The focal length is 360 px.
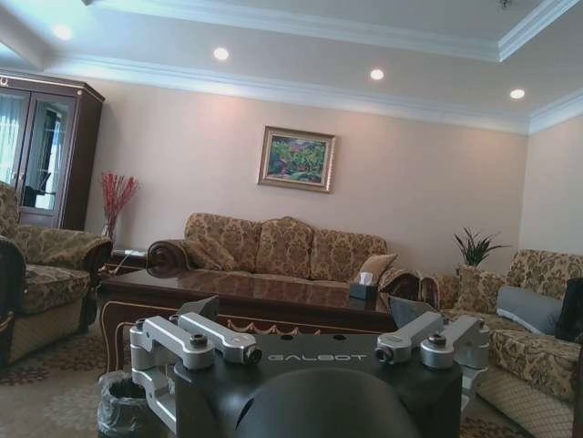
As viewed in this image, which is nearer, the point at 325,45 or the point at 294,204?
the point at 325,45

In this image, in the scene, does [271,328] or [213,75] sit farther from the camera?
[213,75]

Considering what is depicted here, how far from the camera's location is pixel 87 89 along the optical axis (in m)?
3.557

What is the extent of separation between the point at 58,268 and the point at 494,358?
250.5 centimetres

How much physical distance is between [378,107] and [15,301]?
145.56 inches

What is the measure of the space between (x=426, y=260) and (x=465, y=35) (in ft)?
7.294

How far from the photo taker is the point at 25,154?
345.3 centimetres

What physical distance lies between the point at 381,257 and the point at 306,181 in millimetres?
1226

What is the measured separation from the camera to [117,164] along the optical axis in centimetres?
390.0

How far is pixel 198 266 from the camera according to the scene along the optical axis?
308.5 centimetres

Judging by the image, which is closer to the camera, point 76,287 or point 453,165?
point 76,287

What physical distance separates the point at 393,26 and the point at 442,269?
2.503 metres

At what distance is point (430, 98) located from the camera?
3.920 meters

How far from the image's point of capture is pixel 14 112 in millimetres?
3488

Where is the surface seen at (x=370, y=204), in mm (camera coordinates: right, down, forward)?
(923, -184, 3963)

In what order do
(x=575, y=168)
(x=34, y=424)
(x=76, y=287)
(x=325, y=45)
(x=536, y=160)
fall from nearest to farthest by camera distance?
(x=34, y=424) < (x=76, y=287) < (x=325, y=45) < (x=575, y=168) < (x=536, y=160)

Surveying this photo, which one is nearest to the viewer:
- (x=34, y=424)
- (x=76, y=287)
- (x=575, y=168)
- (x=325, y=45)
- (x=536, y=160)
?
(x=34, y=424)

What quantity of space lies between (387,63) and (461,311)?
2328mm

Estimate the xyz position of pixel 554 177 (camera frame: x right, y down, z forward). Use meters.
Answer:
(2.731, -0.449, 3.609)

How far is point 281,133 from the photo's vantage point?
396.4 centimetres

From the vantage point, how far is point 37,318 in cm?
189.8

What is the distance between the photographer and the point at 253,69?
3787 mm

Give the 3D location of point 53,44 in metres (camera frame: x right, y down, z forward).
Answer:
(-2.455, -1.860, 3.711)
